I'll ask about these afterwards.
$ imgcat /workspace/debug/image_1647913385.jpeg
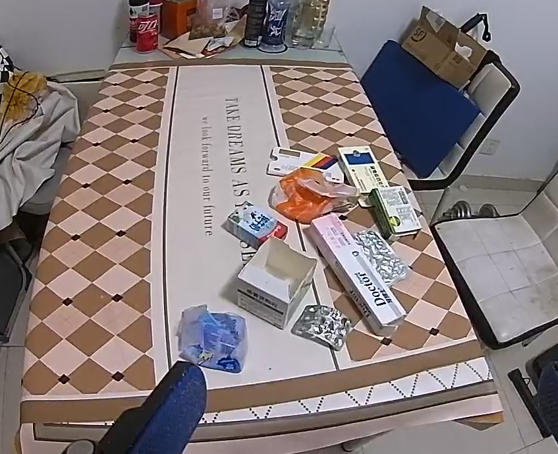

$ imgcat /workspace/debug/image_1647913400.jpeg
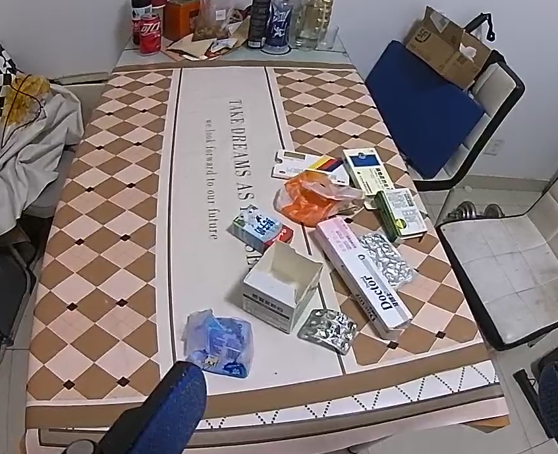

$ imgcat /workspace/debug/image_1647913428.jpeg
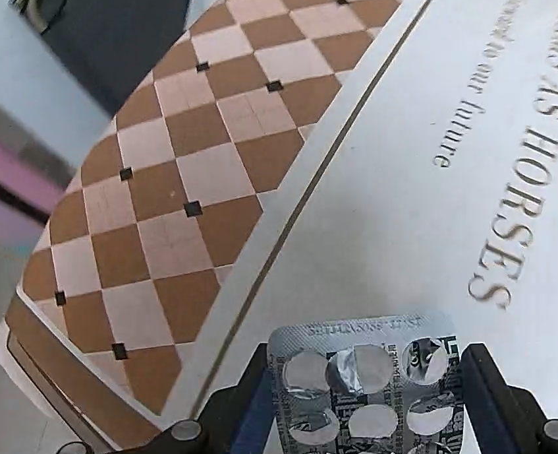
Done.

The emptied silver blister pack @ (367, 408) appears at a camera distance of 105 mm.
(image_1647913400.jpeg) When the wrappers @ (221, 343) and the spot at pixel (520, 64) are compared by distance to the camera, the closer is the wrappers @ (221, 343).
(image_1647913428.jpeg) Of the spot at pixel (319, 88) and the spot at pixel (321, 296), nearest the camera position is the spot at pixel (321, 296).
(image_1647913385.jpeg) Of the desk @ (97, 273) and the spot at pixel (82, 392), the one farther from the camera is the desk @ (97, 273).
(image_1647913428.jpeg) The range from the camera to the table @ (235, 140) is 347 mm.
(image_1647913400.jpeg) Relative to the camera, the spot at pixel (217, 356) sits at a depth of 523 mm.
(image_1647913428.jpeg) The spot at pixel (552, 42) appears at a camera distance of 312 mm.
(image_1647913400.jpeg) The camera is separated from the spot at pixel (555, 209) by 1122 mm.
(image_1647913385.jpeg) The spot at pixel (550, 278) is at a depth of 1080 mm.
